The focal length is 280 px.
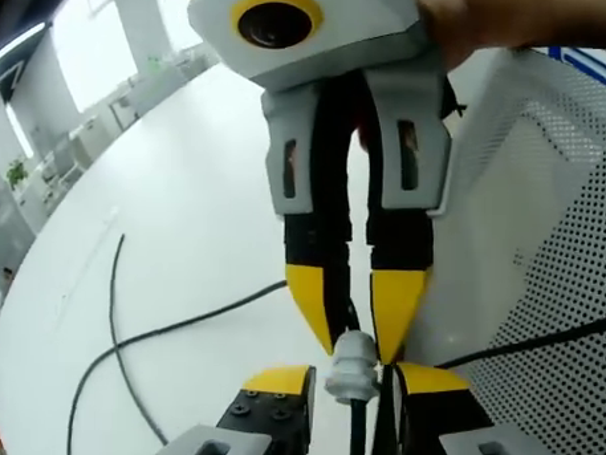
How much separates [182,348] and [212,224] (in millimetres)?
189

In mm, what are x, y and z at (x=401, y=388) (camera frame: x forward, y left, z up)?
(79, -31, -54)

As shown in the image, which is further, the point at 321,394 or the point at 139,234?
the point at 139,234

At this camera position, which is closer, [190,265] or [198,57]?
[190,265]

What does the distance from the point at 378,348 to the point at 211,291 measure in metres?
0.256

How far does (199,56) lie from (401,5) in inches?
110.53

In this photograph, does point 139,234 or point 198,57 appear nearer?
point 139,234

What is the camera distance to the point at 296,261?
123 mm

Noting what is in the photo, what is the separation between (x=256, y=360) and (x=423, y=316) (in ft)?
0.546

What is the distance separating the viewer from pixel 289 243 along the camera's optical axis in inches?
4.90

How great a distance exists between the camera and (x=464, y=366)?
184 millimetres

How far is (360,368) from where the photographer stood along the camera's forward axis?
4.14 inches

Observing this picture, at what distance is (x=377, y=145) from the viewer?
4.08 inches

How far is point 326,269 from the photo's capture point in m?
0.116

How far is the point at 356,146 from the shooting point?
457 millimetres

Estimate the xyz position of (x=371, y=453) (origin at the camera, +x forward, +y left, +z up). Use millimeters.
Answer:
(161, -45, -176)

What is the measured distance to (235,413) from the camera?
6.5cm
